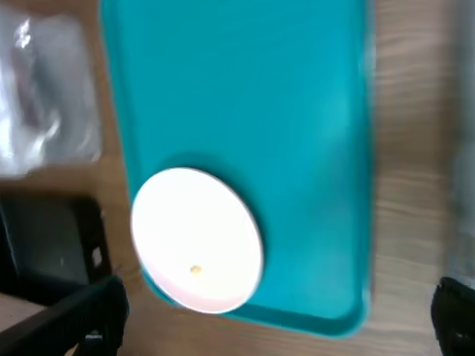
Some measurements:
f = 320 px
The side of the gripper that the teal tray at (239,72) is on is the left.
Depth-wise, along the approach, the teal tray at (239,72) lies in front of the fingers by 0.28 m.
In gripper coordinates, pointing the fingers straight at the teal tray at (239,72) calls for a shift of 0.04 m to the left and 0.03 m up.
